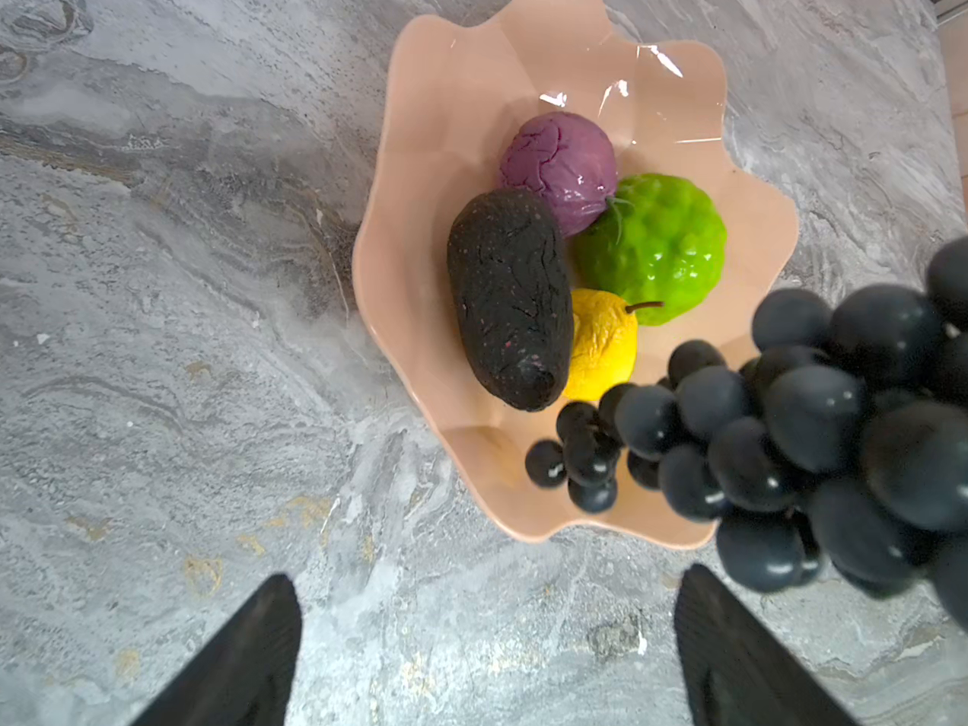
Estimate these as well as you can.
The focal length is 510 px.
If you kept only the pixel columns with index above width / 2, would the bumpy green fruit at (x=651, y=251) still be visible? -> yes
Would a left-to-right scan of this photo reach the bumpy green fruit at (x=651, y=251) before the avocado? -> no
